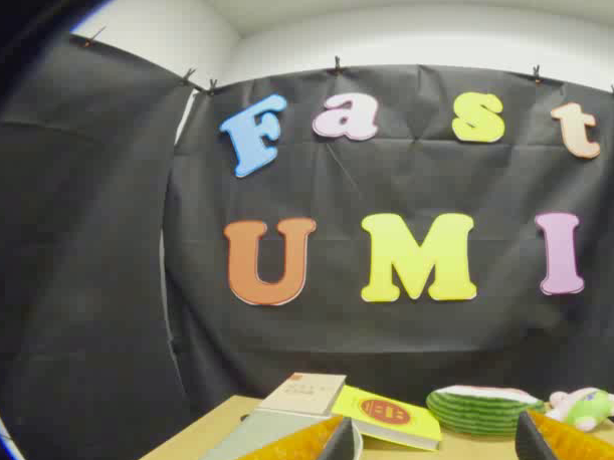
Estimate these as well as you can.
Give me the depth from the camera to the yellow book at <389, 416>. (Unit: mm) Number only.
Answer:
613
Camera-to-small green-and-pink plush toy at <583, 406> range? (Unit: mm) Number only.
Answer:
393
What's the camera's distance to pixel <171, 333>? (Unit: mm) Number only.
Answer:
1177
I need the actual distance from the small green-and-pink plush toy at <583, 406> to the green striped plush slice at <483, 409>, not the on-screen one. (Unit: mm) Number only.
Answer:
237
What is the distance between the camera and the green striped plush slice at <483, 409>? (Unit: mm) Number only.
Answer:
511
